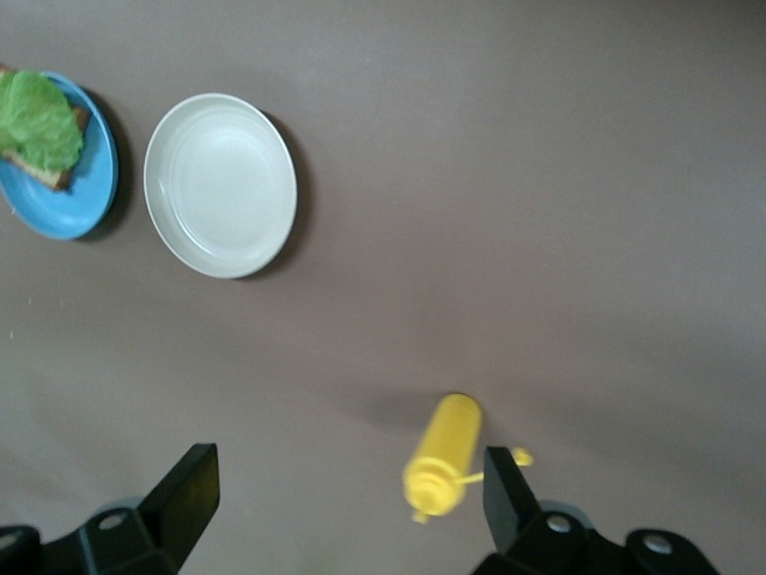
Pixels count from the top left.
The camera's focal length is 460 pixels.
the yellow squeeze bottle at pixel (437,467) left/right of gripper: Right.
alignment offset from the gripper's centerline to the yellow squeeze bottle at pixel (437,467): 54 mm to the right, 108 mm down.
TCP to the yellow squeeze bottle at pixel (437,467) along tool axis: 199 mm.
